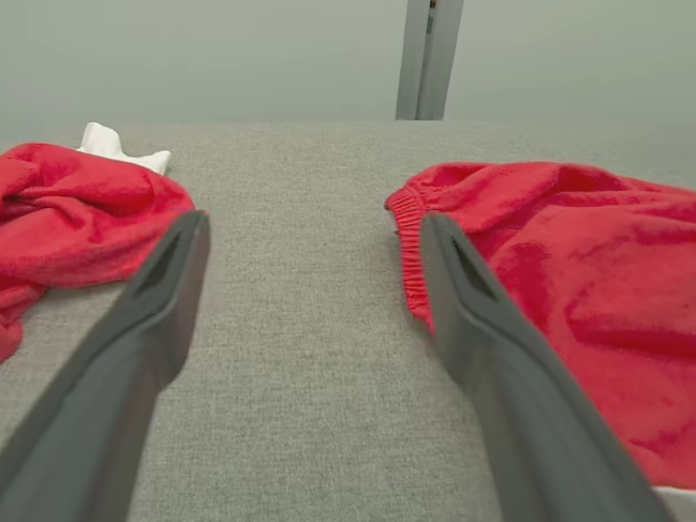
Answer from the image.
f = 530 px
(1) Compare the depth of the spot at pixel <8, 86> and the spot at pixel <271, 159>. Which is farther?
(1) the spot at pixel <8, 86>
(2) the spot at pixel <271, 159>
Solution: (1) the spot at pixel <8, 86>
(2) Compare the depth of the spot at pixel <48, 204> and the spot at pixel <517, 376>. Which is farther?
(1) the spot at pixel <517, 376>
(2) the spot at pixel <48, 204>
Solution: (2) the spot at pixel <48, 204>
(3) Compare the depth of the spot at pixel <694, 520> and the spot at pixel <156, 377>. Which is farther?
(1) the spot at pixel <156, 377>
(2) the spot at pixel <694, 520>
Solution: (2) the spot at pixel <694, 520>
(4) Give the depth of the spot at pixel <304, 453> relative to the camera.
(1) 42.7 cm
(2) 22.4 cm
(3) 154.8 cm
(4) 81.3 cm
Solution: (2) 22.4 cm
